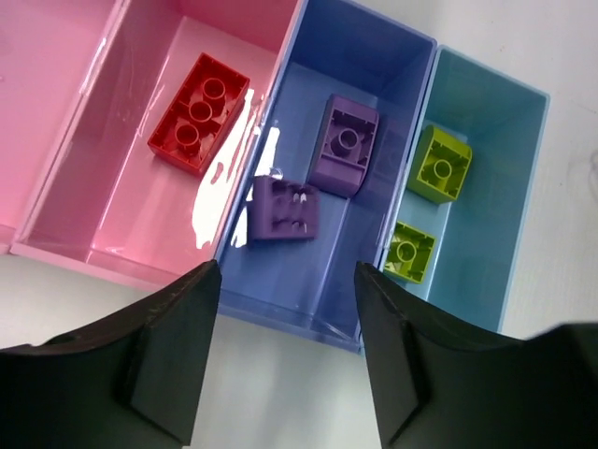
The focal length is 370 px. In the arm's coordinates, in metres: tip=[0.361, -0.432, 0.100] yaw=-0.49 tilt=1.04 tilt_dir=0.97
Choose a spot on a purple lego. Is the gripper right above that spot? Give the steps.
Purple lego: at (349, 123)
Spot straight below the gripper: (268, 275)
Offset right in the picture ≈ 0.050 m
Offset up in the picture ≈ 0.095 m
Picture right, in the arm's axes = (cos(yaw), sin(yaw)) = (cos(-0.49), sin(-0.49)) = (0.882, -0.471)
Picture up, in the arm's axes = (-sin(yaw), cos(yaw)) = (0.471, 0.882)
Move = offset right × picture right + offset up × picture up = 0.050 × (0.882, -0.471) + 0.095 × (0.471, 0.882) = (0.089, 0.060) m
Target = tip + move = (0.361, -0.432) + (0.089, 0.060) = (0.450, -0.372) m
Distance to move = √(0.089² + 0.060²) = 0.107 m
Lined up (within 0.02 m)? 0.107 ≥ 0.02, so no
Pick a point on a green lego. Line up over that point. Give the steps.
Green lego: at (443, 158)
Spot straight below the gripper: (268, 275)
Offset right in the picture ≈ 0.116 m
Offset up in the picture ≈ 0.076 m
Picture right, in the arm's axes = (cos(yaw), sin(yaw)) = (cos(-0.49), sin(-0.49)) = (0.882, -0.471)
Picture up, in the arm's axes = (-sin(yaw), cos(yaw)) = (0.471, 0.882)
Move = offset right × picture right + offset up × picture up = 0.116 × (0.882, -0.471) + 0.076 × (0.471, 0.882) = (0.138, 0.012) m
Target = tip + move = (0.361, -0.432) + (0.138, 0.012) = (0.499, -0.420) m
Distance to move = √(0.138² + 0.012²) = 0.139 m
Lined up to begin with (within 0.02 m)? 0.139 ≥ 0.02, so no
